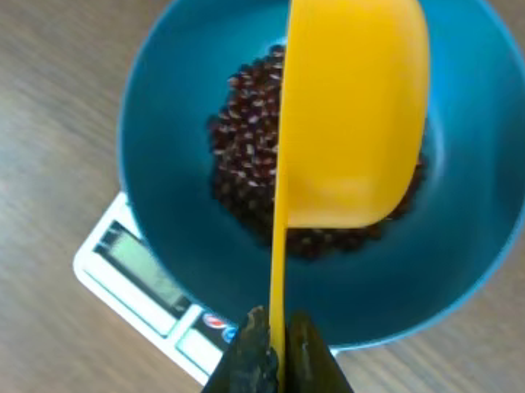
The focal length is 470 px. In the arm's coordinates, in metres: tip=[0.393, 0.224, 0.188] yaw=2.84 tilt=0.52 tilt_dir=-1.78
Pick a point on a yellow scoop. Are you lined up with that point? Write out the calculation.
Yellow scoop: pixel (357, 57)
Where the gripper would land: (300, 251)
Error right in the image ≈ 0.015 m
Error up in the image ≈ 0.057 m
Image right, in the arm's axes = (cos(yaw), sin(yaw)) = (cos(2.84), sin(2.84)) = (-0.955, 0.297)
Image up, in the arm's axes = (-sin(yaw), cos(yaw)) = (-0.297, -0.955)
Move = error right × image right + error up × image up = 0.015 × (-0.955, 0.297) + 0.057 × (-0.297, -0.955) = (-0.031, -0.050) m
Goal = tip + move = (0.393, 0.224) + (-0.031, -0.050) = (0.362, 0.174) m
Length of the move = √((-0.031)² + (-0.050)²) = 0.059 m
Lined up (within 0.02 m)? 0.059 ≥ 0.02, so no
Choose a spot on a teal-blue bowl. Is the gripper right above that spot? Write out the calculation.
Teal-blue bowl: pixel (377, 291)
Where the gripper would land: (300, 251)
Error right in the image ≈ 0.035 m
Error up in the image ≈ -0.015 m
Image right, in the arm's axes = (cos(yaw), sin(yaw)) = (cos(2.84), sin(2.84)) = (-0.955, 0.297)
Image up, in the arm's axes = (-sin(yaw), cos(yaw)) = (-0.297, -0.955)
Move = error right × image right + error up × image up = 0.035 × (-0.955, 0.297) + (-0.015) × (-0.297, -0.955) = (-0.029, 0.025) m
Goal = tip + move = (0.393, 0.224) + (-0.029, 0.025) = (0.364, 0.249) m
Length of the move = √((-0.029)² + 0.025²) = 0.038 m
Lined up (within 0.02 m)? 0.038 ≥ 0.02, so no
